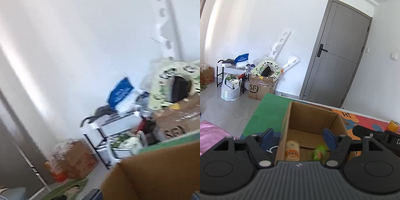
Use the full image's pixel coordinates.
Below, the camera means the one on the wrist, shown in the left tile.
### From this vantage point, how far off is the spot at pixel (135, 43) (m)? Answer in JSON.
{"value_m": 2.00}

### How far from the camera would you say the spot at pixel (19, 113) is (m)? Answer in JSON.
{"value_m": 2.78}

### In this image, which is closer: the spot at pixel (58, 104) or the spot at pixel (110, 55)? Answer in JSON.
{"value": "spot at pixel (110, 55)"}

